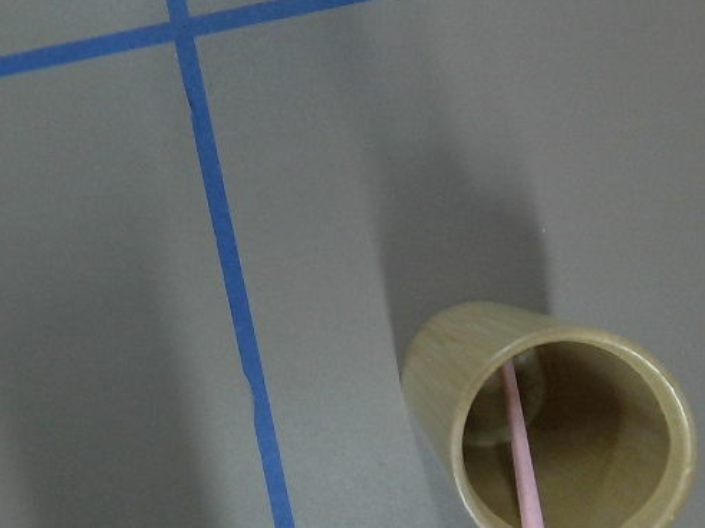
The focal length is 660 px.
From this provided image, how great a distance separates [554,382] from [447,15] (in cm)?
19.3

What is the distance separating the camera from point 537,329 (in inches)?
9.26

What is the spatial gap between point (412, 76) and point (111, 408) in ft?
0.76

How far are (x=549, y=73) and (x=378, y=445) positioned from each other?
0.691 feet

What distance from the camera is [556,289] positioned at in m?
0.35

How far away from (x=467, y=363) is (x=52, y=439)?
0.22m

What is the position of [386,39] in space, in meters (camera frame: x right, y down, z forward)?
(0.017, -0.115, 0.342)

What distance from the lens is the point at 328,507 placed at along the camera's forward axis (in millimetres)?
344

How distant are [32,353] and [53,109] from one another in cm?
12.6

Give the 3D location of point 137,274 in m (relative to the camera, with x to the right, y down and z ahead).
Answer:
(-0.111, 0.006, 0.337)

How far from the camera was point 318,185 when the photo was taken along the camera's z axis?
34.1cm

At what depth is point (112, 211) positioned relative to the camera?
335 millimetres

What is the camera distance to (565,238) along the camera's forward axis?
0.35 m

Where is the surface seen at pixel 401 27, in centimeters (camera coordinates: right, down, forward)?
(2.5, -12.0, 34.2)

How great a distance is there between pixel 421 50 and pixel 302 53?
61 millimetres

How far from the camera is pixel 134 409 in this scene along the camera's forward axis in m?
0.34

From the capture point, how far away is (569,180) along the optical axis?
0.35 meters

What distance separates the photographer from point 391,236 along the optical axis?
0.34 m
